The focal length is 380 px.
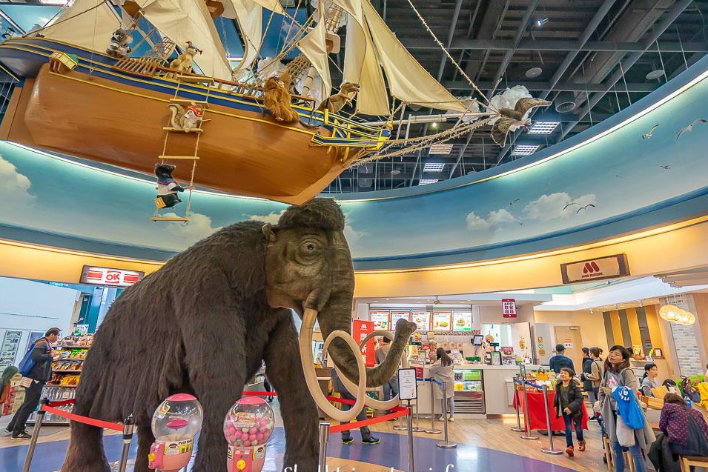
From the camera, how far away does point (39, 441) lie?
20.4 ft

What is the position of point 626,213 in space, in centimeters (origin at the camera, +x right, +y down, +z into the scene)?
(532, -44, 720)

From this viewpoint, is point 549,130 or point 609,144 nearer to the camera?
point 609,144

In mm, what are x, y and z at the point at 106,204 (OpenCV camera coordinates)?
(-6210, -810, 9934)

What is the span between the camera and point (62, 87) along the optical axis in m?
2.65

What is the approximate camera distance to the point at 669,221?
21.3 feet

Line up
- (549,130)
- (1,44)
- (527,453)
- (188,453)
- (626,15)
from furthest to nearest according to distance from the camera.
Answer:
(549,130), (626,15), (527,453), (1,44), (188,453)

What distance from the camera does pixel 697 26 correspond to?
7.18 meters

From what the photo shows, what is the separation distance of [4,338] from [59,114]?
8692mm

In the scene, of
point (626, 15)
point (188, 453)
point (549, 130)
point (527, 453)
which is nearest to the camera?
point (188, 453)

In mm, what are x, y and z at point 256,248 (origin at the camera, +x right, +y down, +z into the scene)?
(-771, 93, 3096)

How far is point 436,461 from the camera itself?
513 cm

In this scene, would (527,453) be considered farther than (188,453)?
Yes

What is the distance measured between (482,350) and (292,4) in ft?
29.3

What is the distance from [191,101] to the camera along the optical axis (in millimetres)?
2794

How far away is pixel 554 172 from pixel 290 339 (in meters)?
8.05

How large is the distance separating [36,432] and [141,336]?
1216 millimetres

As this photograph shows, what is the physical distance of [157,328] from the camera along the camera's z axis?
3059mm

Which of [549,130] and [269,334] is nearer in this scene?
[269,334]

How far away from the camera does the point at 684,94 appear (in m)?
6.34

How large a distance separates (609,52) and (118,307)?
32.7 feet

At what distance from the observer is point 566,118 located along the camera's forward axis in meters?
10.3

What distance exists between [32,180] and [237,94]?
8.70 meters
